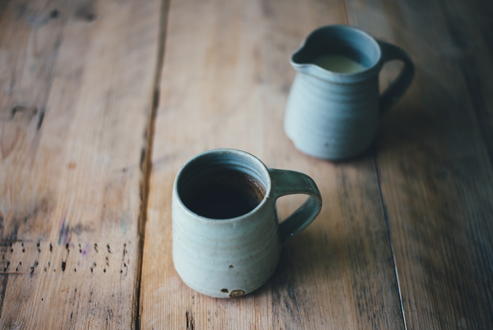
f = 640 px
The range from the camera to the mug rim @ x=224, y=152 is 501 millimetres.
The small milk pitcher @ x=340, y=91 has a depth from the camera of 560 millimetres.
Subtracting the depth of pixel x=7, y=218 from that of pixel x=439, y=90 gives 126 millimetres.
Pixel x=371, y=213 lies at roughly 586 millimetres from the camera.
The scene depth at pixel x=95, y=47 is 721 millimetres.
